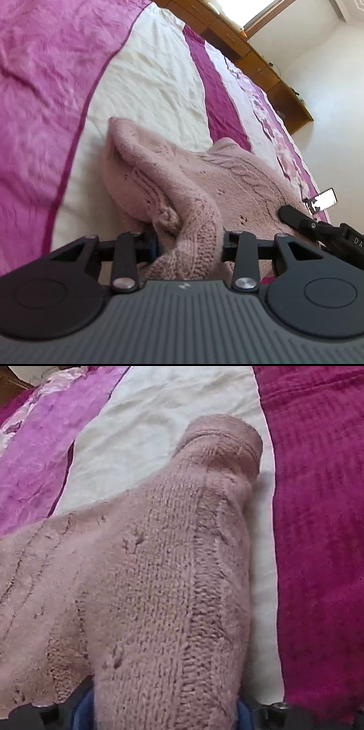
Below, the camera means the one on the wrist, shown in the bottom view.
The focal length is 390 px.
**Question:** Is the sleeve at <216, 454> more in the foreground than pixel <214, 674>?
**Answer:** nope

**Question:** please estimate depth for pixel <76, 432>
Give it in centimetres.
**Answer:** The camera is 66.8 centimetres from pixel <76, 432>.

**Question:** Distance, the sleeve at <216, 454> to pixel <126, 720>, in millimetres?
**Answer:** 150 millimetres

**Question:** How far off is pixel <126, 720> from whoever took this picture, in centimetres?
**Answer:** Around 11.2 centimetres.

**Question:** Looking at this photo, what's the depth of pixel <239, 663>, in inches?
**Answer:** I'd estimate 5.2 inches.

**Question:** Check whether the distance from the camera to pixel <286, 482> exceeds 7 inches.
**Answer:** yep

